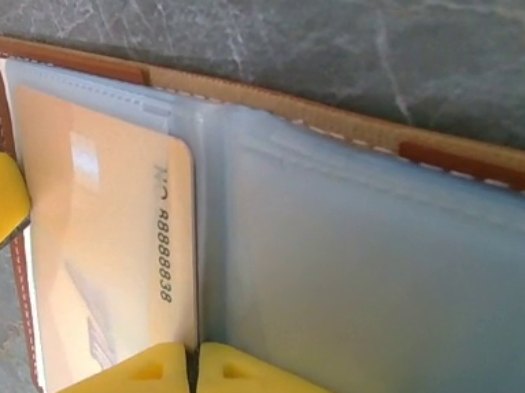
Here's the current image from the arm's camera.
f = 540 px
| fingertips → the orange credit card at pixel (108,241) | 0.03 m |
